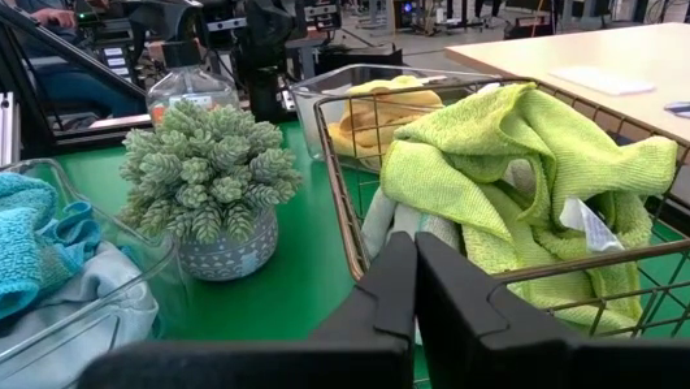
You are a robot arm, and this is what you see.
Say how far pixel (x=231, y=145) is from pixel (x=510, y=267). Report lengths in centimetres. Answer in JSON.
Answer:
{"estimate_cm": 21.5}
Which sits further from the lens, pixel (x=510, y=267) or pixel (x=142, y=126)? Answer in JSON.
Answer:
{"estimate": "pixel (x=142, y=126)"}
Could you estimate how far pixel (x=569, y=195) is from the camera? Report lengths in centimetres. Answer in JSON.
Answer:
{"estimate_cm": 23.3}
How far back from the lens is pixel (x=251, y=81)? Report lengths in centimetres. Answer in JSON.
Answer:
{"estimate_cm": 69.5}
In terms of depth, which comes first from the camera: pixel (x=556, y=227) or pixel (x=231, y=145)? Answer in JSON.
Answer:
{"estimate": "pixel (x=556, y=227)"}
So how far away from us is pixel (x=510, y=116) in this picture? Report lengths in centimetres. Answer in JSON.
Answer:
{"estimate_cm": 25.4}
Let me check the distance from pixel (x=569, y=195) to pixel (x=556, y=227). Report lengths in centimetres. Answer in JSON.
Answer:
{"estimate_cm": 2.4}
